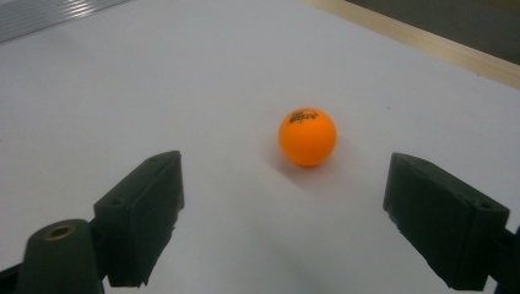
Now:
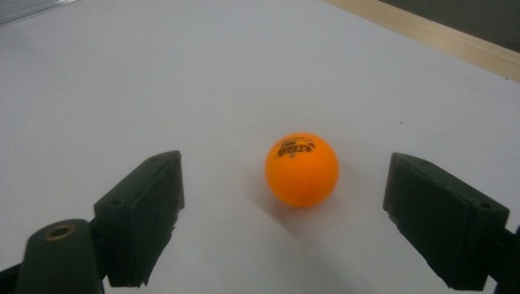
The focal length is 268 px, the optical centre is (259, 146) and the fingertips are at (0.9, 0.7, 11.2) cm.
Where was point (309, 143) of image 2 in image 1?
[314, 113]
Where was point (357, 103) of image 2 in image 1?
[352, 93]
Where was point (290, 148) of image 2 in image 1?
[299, 116]
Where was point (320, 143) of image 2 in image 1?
[322, 114]
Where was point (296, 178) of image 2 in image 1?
[303, 139]
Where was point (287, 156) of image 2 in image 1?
[297, 122]
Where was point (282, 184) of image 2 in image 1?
[293, 145]
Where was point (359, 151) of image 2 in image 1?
[354, 129]
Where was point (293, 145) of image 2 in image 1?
[301, 114]
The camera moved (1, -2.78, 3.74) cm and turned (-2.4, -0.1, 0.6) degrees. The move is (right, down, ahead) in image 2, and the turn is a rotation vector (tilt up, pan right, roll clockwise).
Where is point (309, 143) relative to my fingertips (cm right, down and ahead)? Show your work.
Match in image 1: (314, 113)
Lens distortion: small
Without the rotation = (314, 113) rotated by (2.4, 0.1, -0.6) degrees = (314, 101)
Disparity in y = 101 - 143 = -42 px
Pixels from centre = 101 - 146 = -45 px
Depth = (focal length * move down - pixels from centre * move ahead) / disparity = (268 * (-2.78) - (-45) * 3.74) / (-42) = (-745.04 - (-168.3)) / (-42) = -576.74 / (-42) = 13.7 cm
Right of the camera = (x - centre x) * depth / focal length = (309 - 259) * 13.7 / 268 = 2.6 cm
Down from the camera = (y - centre y) * depth / focal length = (143 - 146) * 13.7 / 268 = -0.2 cm
From the fingertips = (right, down, depth) - fingertips = (2.6, -0.2, 13.7) - (0.9, 0.7, 11.2) = (1.7, -0.9, 2.5) cm
Between the fingers? no
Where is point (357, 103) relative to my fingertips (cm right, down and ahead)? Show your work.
Match in image 1: (352, 93)
Lens distortion: small
Without the rotation = (352, 93) rotated by (2.4, 0.1, -0.6) degrees = (353, 80)
Disparity in y = 80 - 103 = -23 px
Pixels from centre = 80 - 146 = -66 px
Depth = (focal length * move down - pixels from centre * move ahead) / disparity = (268 * (-2.78) - (-66) * 3.74) / (-23) = (-745.04 - (-246.84)) / (-23) = -498.2 / (-23) = 21.7 cm
Right of the camera = (x - centre x) * depth / focal length = (357 - 259) * 21.7 / 268 = 7.9 cm
Down from the camera = (y - centre y) * depth / focal length = (103 - 146) * 21.7 / 268 = -3.5 cm
From the fingertips = (right, down, depth) - fingertips = (7.9, -3.5, 21.7) - (0.9, 0.7, 11.2) = (7.0, -4.2, 10.5) cm
Between the fingers? no
